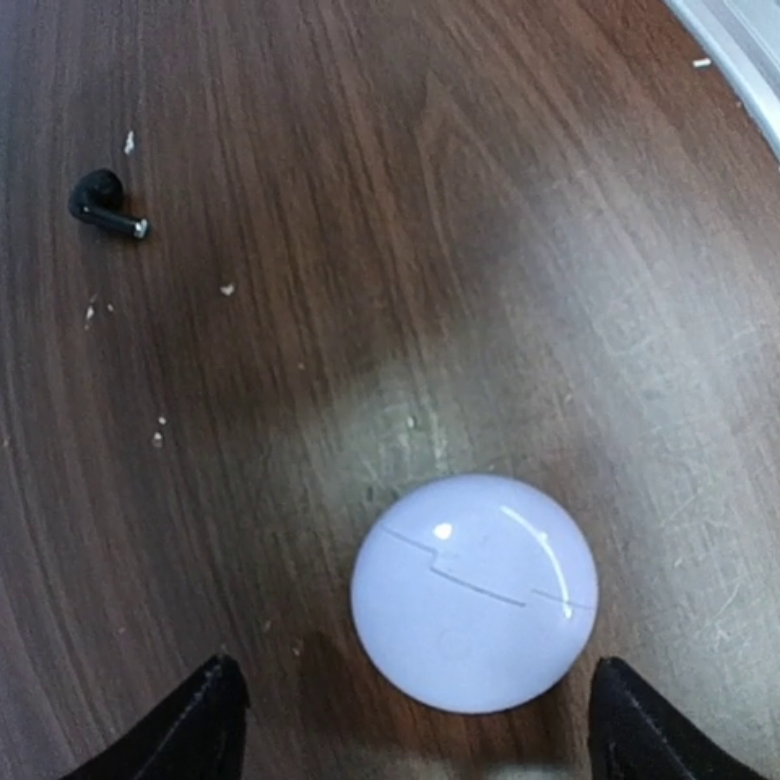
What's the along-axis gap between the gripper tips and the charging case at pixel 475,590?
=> 0.5 in
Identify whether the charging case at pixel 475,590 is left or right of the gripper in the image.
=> right
